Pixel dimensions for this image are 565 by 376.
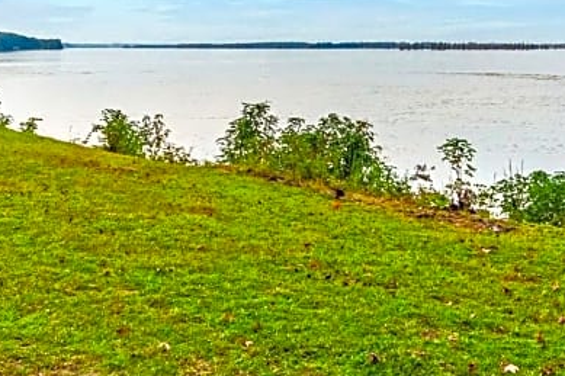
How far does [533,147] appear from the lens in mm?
18553

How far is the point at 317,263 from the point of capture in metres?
6.39

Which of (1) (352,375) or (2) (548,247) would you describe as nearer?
(1) (352,375)

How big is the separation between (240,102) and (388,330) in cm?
2416

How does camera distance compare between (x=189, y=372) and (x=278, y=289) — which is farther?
(x=278, y=289)

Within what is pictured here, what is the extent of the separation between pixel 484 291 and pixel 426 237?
1.59 meters

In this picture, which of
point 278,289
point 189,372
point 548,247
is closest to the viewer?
point 189,372

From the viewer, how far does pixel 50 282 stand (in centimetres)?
541

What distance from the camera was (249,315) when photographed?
505cm

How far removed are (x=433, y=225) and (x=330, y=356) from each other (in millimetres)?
3908

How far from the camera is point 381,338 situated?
4818mm

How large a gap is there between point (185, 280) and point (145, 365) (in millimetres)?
1546

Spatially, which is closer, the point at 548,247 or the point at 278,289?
the point at 278,289

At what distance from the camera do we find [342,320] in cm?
508

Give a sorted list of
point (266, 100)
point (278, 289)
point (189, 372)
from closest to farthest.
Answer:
point (189, 372)
point (278, 289)
point (266, 100)

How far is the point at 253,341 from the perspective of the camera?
4.63m

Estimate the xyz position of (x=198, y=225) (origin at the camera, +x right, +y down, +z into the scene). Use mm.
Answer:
(-862, 369, 7454)

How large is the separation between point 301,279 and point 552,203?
5440mm

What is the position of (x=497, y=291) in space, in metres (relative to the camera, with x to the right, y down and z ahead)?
(1.55, 0.73, 6.01)

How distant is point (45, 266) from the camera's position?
5.76m

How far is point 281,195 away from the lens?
30.9ft

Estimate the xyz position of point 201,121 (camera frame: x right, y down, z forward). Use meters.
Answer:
(-2.49, -2.02, 22.19)

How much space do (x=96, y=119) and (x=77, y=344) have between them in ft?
60.3
